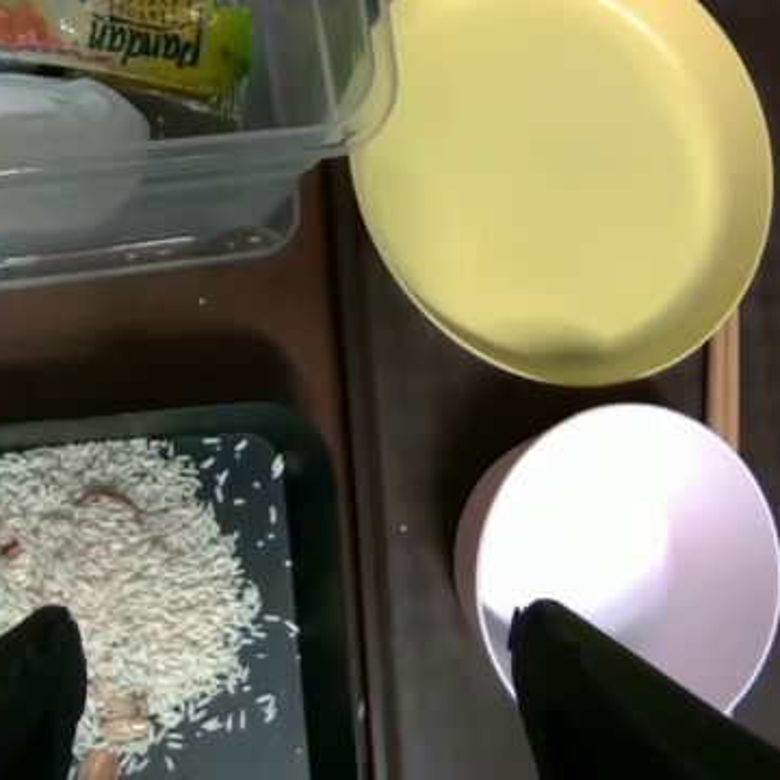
The gap between the jaw tips and the white bowl seen at <616, 523> is about nine inches.
